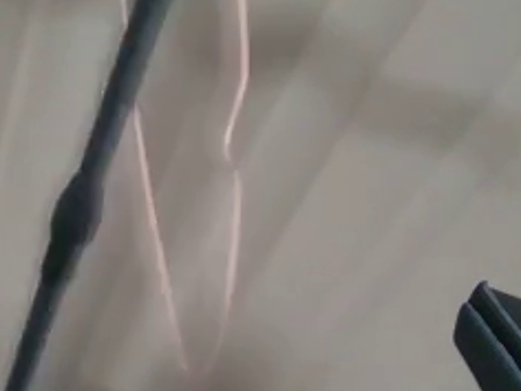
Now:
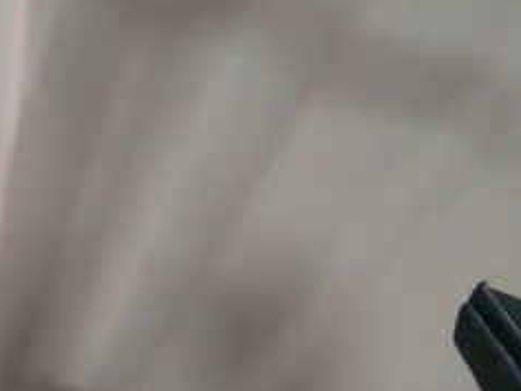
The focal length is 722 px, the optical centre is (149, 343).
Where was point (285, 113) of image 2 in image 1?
[323, 144]
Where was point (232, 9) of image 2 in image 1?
[284, 58]
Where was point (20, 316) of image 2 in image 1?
[77, 331]
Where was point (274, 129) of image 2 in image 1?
[313, 157]
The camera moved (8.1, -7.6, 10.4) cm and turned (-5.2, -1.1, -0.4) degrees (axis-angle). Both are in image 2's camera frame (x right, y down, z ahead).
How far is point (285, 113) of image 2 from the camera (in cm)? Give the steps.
Match in image 1: (323, 144)
Lens distortion: small
With the camera's turn undone = (323, 144) rotated by (5.2, 1.1, 0.4) degrees = (345, 72)
Shift in x = 345 - 285 = 60 px
Pixels from centre = 345 - 149 = 196 px
Depth = (focal length · move right - pixels from centre · move ahead) / shift = (722 · 8.1 - 196 · 10.4) / 60 = (5848.2 - 2038.4) / 60 = 3809.8 / 60 = 63.5 cm
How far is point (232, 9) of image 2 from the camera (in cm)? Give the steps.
Match in image 1: (284, 58)
Lens distortion: small
With the camera's turn undone = (284, 58) rotated by (5.2, 1.1, 0.4) degrees = (307, -21)
Shift in x = 307 - 232 = 75 px
Pixels from centre = 307 - 149 = 158 px
Depth = (focal length · move right - pixels from centre · move ahead) / shift = (722 · 8.1 - 158 · 10.4) / 75 = (5848.2 - 1643.2) / 75 = 4205 / 75 = 56.1 cm
